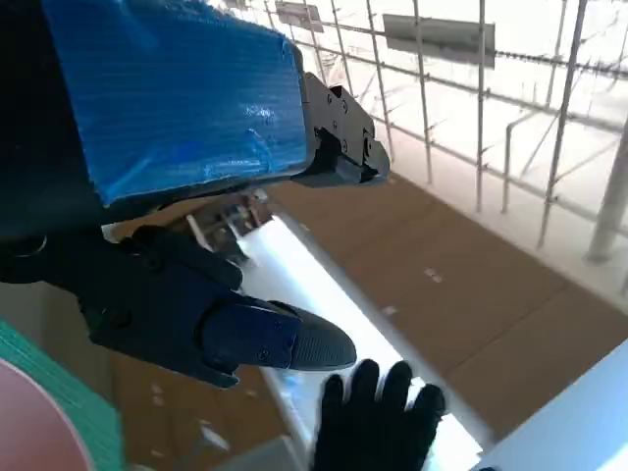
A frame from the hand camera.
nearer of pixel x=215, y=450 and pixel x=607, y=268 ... Pixel x=215, y=450
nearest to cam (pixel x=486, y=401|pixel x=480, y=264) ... Pixel x=486, y=401
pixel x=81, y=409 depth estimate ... 0.51 metres
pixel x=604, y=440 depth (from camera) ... 0.80 metres
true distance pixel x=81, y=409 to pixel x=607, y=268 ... 2.73 metres
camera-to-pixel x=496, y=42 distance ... 2.54 metres
